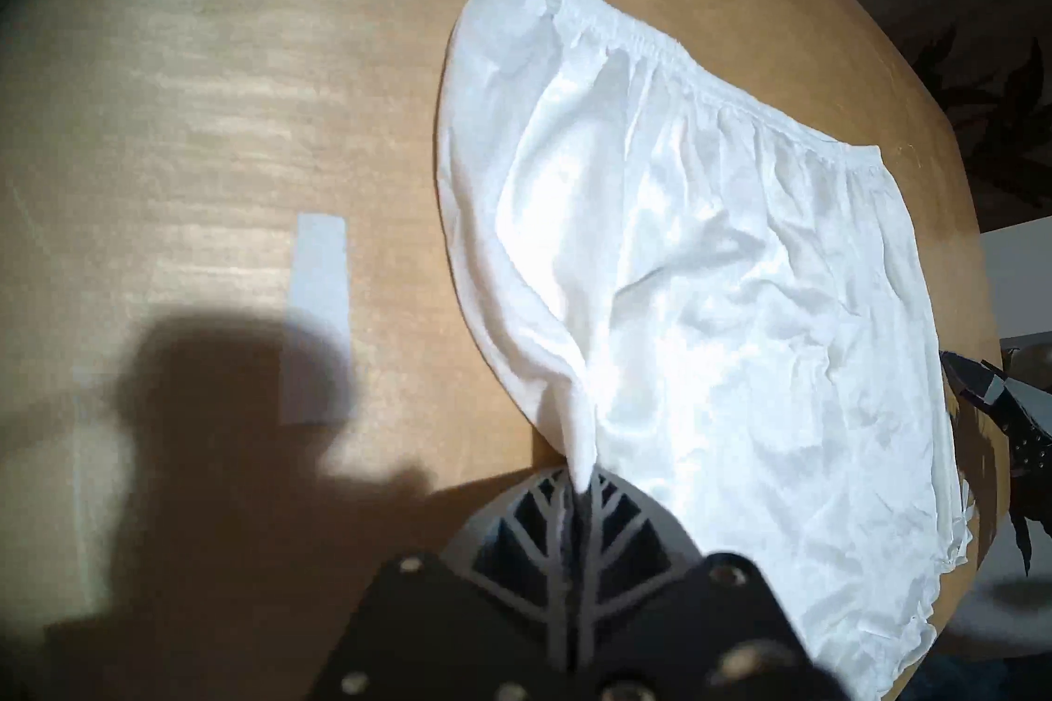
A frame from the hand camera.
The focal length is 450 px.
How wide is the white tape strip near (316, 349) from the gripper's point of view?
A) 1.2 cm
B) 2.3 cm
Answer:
A
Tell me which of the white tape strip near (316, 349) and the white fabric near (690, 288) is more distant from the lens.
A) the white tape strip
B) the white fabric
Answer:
B
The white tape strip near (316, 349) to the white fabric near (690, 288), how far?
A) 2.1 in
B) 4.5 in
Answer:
B
